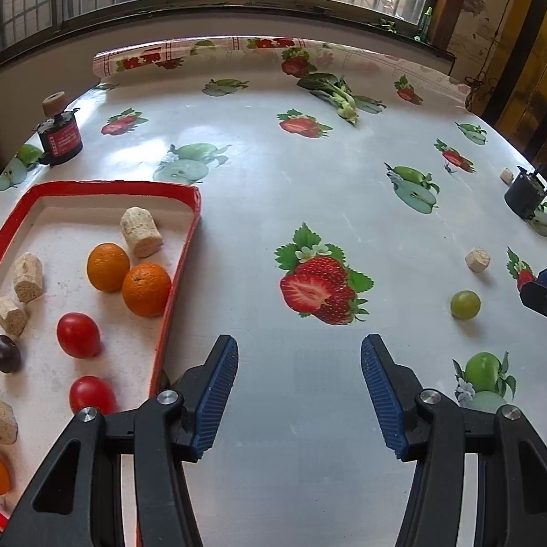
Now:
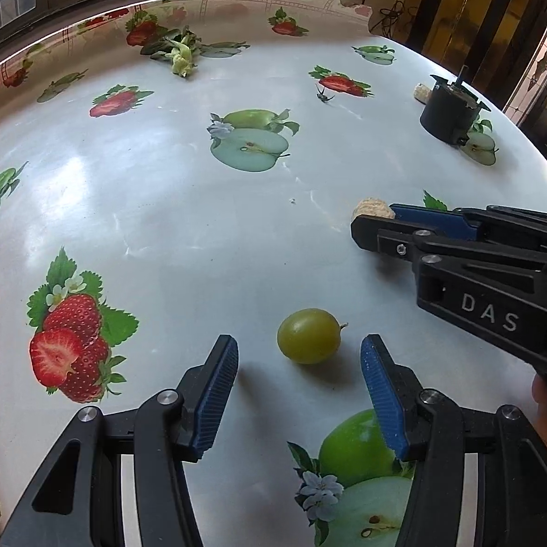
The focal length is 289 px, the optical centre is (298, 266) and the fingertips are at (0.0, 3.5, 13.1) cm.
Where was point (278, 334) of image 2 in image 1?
[451, 300]
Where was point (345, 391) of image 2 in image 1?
[476, 339]
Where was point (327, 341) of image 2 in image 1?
[474, 307]
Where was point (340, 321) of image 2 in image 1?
[480, 299]
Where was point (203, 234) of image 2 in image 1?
[403, 242]
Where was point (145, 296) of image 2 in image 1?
[378, 267]
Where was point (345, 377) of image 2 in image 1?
[477, 332]
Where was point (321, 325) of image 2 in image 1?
[472, 299]
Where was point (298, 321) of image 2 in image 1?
[461, 294]
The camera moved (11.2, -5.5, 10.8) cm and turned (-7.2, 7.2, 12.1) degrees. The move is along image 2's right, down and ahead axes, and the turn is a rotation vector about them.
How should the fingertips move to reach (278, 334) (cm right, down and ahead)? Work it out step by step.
Match in image 1: (451, 300)
Lens distortion: too large to triangulate
Estimated depth ~ 12.6 cm
Right of the camera = (x - centre x) * depth / focal length = (278 - 298) * 12.6 / 289 = -0.9 cm
Down from the camera = (y - centre y) * depth / focal length = (334 - 266) * 12.6 / 289 = 3.0 cm
From the fingertips = (right, down, depth) - fingertips = (-0.9, 3.0, 12.6) - (0.0, 3.5, 13.1) = (-0.9, -0.5, -0.5) cm
Between the fingers? yes
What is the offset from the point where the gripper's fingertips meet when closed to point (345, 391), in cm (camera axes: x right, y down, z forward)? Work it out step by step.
Match in image 1: (476, 339)
Lens distortion: noticeable, but triangulation still works here
With the camera's turn undone = (476, 339) rotated by (7.2, -7.2, -12.1) degrees = (434, 266)
Shift in y = 266 - 391 = -125 px
Pixels from centre = 266 - 266 = 0 px
Depth = (focal length * move down - pixels from centre * move ahead) / shift = (289 * (-5.5) - 0 * 10.8) / (-125) = (-1589.5 - 0) / (-125) = -1589.5 / (-125) = 12.7 cm
Right of the camera ~ 2.2 cm
Down from the camera ~ 5.9 cm
From the fingertips = (right, down, depth) - fingertips = (2.2, 5.9, 12.7) - (0.0, 3.5, 13.1) = (2.2, 2.4, -0.4) cm
Between the fingers? no
